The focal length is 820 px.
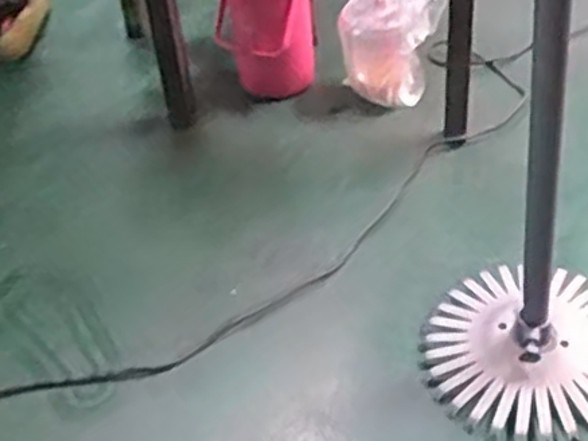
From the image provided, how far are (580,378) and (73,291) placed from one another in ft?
1.667

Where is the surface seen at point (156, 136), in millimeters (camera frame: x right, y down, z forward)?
(-180, -113, 1130)

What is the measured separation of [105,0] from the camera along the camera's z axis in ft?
4.611

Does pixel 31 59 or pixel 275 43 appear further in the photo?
pixel 31 59

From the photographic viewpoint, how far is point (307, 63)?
3.864 ft

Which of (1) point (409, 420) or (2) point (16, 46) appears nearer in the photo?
(1) point (409, 420)

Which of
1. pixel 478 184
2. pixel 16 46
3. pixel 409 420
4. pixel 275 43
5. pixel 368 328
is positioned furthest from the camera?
pixel 16 46

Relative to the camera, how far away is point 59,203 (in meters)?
0.997

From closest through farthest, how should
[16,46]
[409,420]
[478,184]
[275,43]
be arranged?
1. [409,420]
2. [478,184]
3. [275,43]
4. [16,46]

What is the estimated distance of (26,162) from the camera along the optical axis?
1.080m

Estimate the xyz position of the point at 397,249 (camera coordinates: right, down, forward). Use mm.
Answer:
(117, 32, 916)

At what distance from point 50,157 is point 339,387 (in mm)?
524

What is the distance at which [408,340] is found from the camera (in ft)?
2.724

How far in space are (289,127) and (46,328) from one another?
43.5 centimetres

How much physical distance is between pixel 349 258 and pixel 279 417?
0.209 m

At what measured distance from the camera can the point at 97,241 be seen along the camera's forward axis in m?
0.932

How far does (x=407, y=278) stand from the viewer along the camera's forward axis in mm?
892

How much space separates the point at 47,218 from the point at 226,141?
0.835 ft

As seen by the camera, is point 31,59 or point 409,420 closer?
point 409,420

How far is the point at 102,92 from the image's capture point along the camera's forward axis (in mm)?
1221

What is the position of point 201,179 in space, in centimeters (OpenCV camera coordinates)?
(-11.3, -5.2, 105.0)

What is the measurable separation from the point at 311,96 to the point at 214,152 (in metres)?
0.175

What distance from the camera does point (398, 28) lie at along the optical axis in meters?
1.061
